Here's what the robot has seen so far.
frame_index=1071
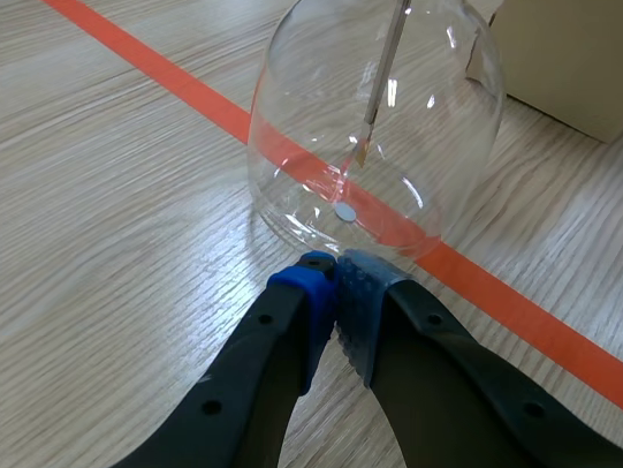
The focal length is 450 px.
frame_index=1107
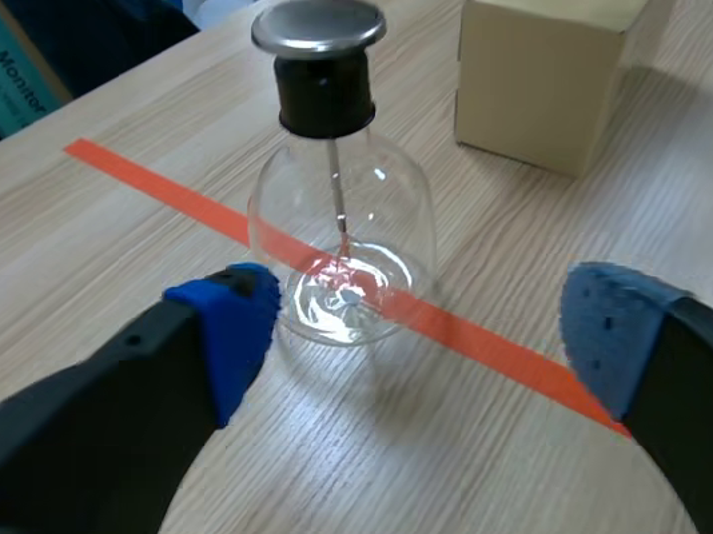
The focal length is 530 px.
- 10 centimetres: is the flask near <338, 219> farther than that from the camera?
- Yes
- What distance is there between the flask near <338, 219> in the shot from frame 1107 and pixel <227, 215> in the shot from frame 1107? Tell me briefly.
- Looks like 15.4 centimetres.
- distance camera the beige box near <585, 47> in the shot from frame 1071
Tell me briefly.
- Roughly 25.8 centimetres from the viewpoint.
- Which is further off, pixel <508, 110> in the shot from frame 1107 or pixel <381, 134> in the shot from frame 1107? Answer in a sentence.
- I think pixel <381, 134> in the shot from frame 1107.
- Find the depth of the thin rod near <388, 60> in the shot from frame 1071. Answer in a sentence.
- It's 14.0 centimetres away.
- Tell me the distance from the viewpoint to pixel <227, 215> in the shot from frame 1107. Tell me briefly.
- Roughly 36.0 centimetres.
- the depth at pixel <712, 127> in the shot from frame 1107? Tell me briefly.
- 37.1 centimetres.
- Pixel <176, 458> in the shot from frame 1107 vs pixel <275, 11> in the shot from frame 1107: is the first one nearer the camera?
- Yes
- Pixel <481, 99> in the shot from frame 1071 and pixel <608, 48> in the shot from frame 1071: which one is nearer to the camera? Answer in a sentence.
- Pixel <481, 99> in the shot from frame 1071 is closest.
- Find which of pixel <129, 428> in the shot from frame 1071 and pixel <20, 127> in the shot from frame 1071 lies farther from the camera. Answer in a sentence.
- The more distant is pixel <20, 127> in the shot from frame 1071.
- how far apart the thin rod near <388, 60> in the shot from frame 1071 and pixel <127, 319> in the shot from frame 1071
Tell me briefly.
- Roughly 12.8 centimetres in a straight line.
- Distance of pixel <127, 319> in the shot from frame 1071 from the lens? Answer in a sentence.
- That's 16.6 centimetres.
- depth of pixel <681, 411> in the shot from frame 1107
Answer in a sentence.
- It's 8.9 centimetres away.
